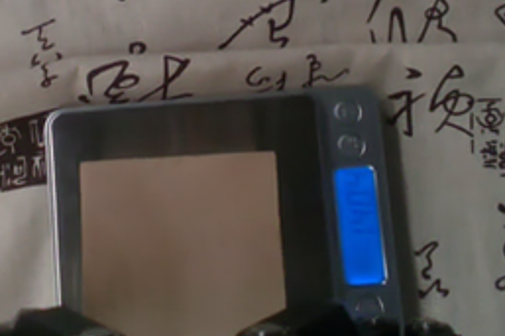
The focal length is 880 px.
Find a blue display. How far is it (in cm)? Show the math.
Location: (352, 179)
Edges: (353, 167), (366, 284)
Span in the image = sqrt((366 - 353)^2 + (284 - 167)^2) = 118 px
Real span: about 4.2 cm
Distance = focal length * real span / span in the image = 880 * 4.2 / 118 = 31.3 cm
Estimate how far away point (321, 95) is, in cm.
33.1
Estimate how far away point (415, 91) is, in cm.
33.6
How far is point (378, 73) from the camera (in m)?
0.334
